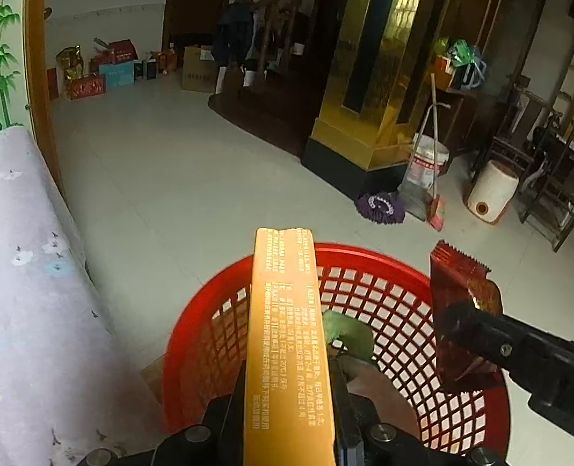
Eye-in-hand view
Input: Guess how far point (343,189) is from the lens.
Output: 1.92m
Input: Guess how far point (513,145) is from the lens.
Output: 2.25m
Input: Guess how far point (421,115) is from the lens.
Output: 1.79m
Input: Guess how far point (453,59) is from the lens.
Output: 1.57m
